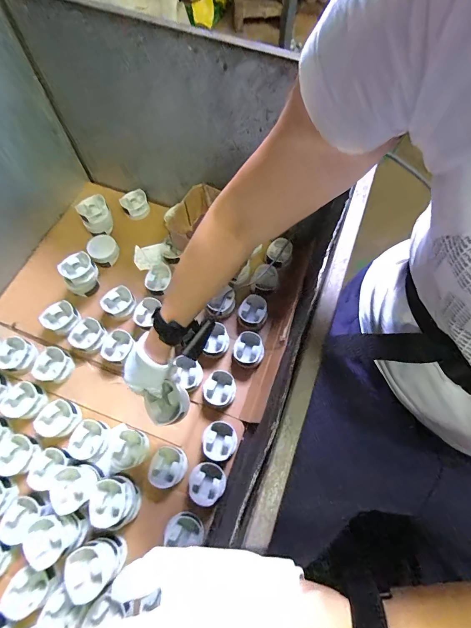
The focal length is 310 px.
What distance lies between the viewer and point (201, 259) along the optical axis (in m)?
0.395

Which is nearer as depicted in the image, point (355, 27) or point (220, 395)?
point (355, 27)

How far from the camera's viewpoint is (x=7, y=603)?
21.45 inches

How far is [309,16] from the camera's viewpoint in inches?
63.10

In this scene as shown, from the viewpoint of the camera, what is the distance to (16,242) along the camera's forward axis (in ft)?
2.981

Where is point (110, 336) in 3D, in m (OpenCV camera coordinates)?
(-0.297, 0.053, 0.739)

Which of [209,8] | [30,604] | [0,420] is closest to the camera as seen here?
[30,604]

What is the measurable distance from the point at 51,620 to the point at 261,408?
51.3cm

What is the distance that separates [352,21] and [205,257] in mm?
268

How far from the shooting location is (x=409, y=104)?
167 millimetres

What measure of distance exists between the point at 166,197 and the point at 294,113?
2.477 ft

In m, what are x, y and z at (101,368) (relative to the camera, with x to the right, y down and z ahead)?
(-0.321, 0.131, 0.747)

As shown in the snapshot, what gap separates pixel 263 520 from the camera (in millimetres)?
254

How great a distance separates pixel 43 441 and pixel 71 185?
2.392 ft

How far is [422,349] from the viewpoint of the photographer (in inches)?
12.59

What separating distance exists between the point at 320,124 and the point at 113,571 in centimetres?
73.1

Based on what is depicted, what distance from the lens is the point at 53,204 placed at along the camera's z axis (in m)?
0.945

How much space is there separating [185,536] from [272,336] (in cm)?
45.0

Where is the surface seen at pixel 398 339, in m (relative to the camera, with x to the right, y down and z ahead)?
(0.175, 0.028, 0.336)

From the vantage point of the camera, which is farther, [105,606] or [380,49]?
[105,606]

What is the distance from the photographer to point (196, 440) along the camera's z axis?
0.691 meters

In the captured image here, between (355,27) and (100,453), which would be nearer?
(355,27)

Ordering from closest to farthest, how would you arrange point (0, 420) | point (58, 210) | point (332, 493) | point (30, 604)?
point (332, 493), point (30, 604), point (0, 420), point (58, 210)
